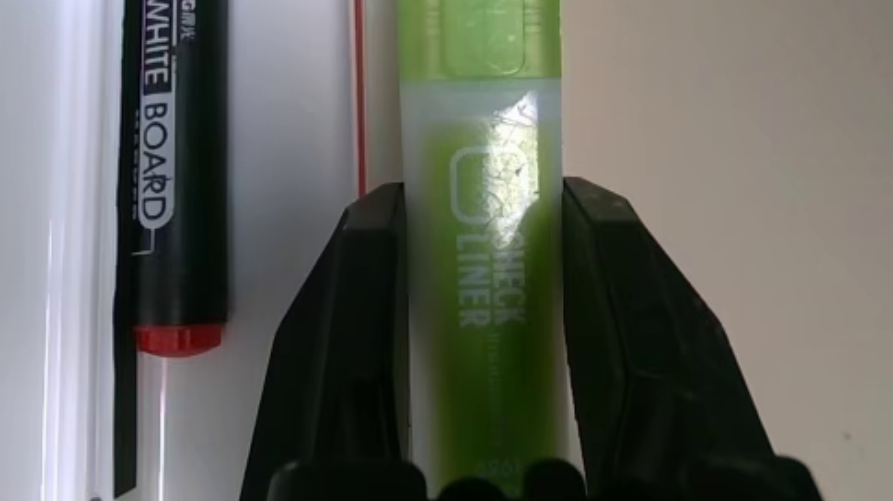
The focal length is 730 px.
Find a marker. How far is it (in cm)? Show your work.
Position in the image: (175, 61)
Opposite edges: (126, 60), (227, 61)
Size in the image = √((227 - 126)² + (61 - 60)²) = 101 px
True size ≈ 2.0 cm
Depth = focal length · true size / size in the image = 730 · 2.0 / 101 = 14.5 cm
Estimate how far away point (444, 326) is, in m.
0.108
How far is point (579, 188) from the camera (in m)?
0.111
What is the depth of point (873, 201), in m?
0.154
